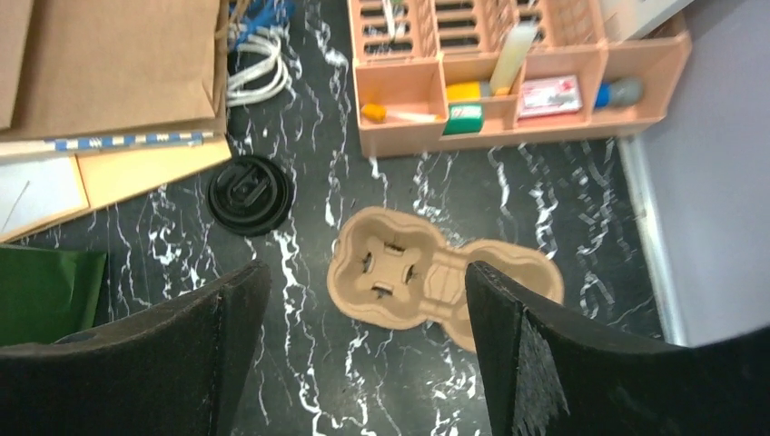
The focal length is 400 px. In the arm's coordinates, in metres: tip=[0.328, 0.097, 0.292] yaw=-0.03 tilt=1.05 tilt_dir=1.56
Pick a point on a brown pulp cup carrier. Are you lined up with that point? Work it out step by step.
Brown pulp cup carrier: pixel (397, 268)
Going straight down, the gripper lands at: (381, 283)
Gap right in the image: about 0.017 m
Gap up in the image: about 0.016 m
Image right, in the arm's axes = (cos(yaw), sin(yaw)) = (cos(-0.03), sin(-0.03)) = (1.000, -0.030)
Image up, in the arm's axes = (-sin(yaw), cos(yaw)) = (0.030, 1.000)
Move = gap right * image right + gap up * image up = 0.017 * (1.000, -0.030) + 0.016 * (0.030, 1.000) = (0.017, 0.015) m
Goal = tip + move = (0.328, 0.097) + (0.017, 0.015) = (0.345, 0.112) m
Distance to move = sqrt(0.017^2 + 0.015^2) = 0.023 m
Lined up (within 0.02 m)? 0.023 >= 0.02, so no
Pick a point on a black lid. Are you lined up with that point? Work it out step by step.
Black lid: pixel (250, 195)
Going straight down, the gripper lands at: (381, 283)
Gap right in the image: about -0.136 m
Gap up in the image: about 0.090 m
Image right, in the arm's axes = (cos(yaw), sin(yaw)) = (cos(-0.03), sin(-0.03)) = (1.000, -0.030)
Image up, in the arm's axes = (-sin(yaw), cos(yaw)) = (0.030, 1.000)
Move = gap right * image right + gap up * image up = -0.136 * (1.000, -0.030) + 0.090 * (0.030, 1.000) = (-0.133, 0.094) m
Goal = tip + move = (0.328, 0.097) + (-0.133, 0.094) = (0.195, 0.191) m
Distance to move = sqrt((-0.133)^2 + 0.094^2) = 0.163 m
Lined up (within 0.02 m)? 0.163 >= 0.02, so no
